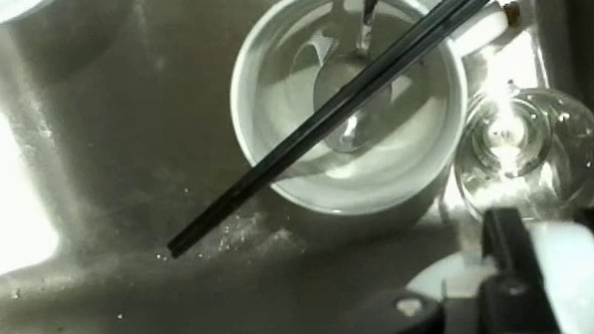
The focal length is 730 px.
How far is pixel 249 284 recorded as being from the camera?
0.440 metres

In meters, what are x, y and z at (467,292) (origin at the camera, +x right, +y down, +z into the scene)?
(0.031, 0.023, 0.132)

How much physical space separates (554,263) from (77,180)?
1.190 ft

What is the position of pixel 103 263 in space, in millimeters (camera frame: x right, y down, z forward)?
(-113, 58, 462)

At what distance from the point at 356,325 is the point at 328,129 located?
233 millimetres

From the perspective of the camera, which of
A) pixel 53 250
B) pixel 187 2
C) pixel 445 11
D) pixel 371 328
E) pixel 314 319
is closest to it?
pixel 371 328

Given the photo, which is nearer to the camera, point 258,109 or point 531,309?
point 531,309

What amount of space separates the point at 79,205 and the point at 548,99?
0.278 meters

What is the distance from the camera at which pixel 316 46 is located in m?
0.373

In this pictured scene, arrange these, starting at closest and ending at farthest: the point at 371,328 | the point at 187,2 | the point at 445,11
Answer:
the point at 371,328 → the point at 445,11 → the point at 187,2

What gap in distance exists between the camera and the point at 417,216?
43.2cm

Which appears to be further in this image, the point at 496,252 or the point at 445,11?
the point at 445,11

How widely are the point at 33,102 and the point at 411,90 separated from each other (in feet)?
0.703

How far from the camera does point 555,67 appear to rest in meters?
0.395

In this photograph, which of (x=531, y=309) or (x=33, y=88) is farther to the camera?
(x=33, y=88)

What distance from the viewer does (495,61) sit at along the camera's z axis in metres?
0.402

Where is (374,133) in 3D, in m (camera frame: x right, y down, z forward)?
(0.044, -0.019, 0.411)

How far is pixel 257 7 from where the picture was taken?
423mm

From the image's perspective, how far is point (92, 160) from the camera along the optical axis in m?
0.452

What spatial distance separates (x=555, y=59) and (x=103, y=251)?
0.946ft

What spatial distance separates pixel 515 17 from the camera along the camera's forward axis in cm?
39.4

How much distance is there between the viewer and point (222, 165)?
0.445m

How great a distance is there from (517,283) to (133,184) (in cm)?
35.5
